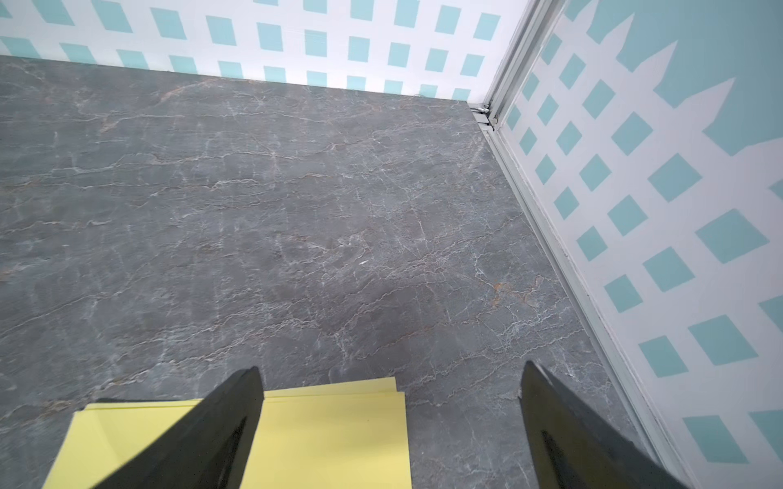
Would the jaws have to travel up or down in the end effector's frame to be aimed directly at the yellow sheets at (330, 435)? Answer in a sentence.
To aim directly at the yellow sheets at (330, 435), the end effector must shift, in its own frame, down.
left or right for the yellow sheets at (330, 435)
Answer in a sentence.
To reach the yellow sheets at (330, 435), the hand has to go left.
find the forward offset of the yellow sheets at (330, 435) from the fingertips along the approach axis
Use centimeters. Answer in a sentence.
The axial distance from the jaws to the yellow sheets at (330, 435) is 4.1 cm.
